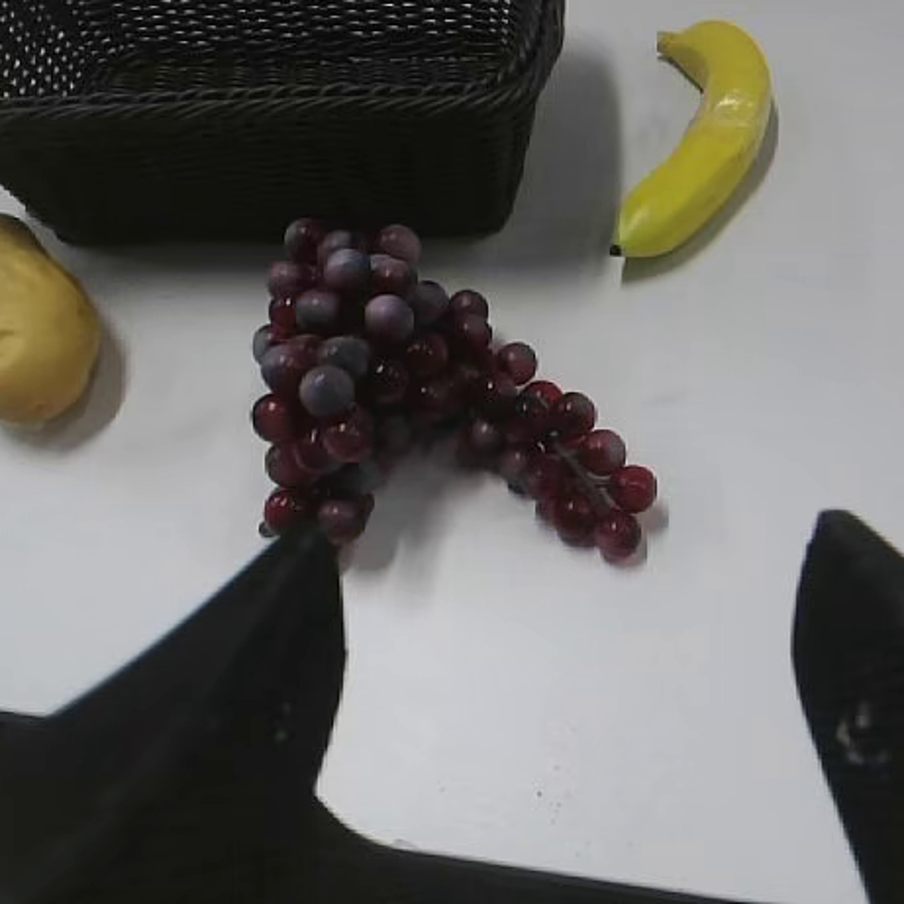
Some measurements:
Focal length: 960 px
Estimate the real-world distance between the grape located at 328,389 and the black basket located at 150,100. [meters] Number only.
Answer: 0.156
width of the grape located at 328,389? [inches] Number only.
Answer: 0.7
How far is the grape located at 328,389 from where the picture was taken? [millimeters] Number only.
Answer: 332
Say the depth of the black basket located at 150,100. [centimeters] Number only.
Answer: 39.0
